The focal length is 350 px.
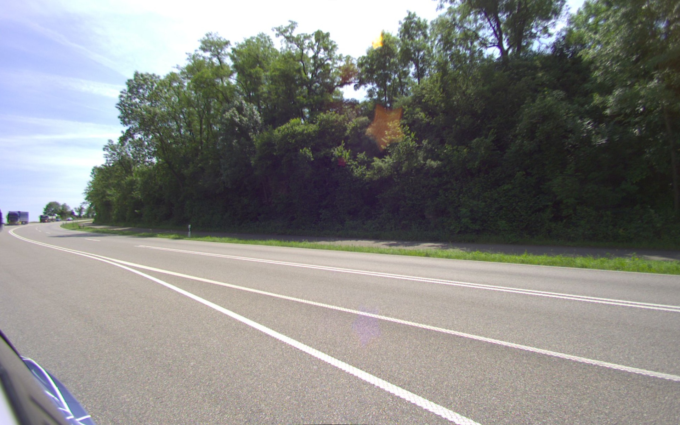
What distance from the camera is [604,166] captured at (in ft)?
51.7

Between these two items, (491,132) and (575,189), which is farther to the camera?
(491,132)

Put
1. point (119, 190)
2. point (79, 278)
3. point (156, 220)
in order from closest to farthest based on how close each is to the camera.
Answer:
point (79, 278) → point (156, 220) → point (119, 190)

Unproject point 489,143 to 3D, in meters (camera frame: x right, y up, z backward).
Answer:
(7.94, 3.38, -18.14)

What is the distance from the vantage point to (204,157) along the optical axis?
4203 cm

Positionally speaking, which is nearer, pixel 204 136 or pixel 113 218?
pixel 204 136

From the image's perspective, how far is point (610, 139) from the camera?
1520 cm

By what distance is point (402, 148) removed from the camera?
2209 centimetres

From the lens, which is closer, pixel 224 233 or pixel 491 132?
pixel 491 132

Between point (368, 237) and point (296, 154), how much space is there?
8320 mm

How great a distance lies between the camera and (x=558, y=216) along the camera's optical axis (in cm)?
1828

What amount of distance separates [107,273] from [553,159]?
18793mm

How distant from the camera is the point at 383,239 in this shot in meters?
22.1

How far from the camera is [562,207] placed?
56.2ft

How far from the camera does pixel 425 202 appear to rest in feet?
69.8

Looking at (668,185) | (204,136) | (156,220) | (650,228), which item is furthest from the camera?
(156,220)

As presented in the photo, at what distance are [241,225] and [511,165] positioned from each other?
24961 mm

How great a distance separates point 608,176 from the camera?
51.8 ft

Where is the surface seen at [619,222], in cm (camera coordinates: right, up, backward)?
(1267, -47, -1570)

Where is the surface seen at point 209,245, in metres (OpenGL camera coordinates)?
(-7.22, -1.90, -20.29)

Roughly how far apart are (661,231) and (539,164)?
5443 mm

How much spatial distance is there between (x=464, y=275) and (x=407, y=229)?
43.7 ft

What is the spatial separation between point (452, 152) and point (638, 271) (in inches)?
473
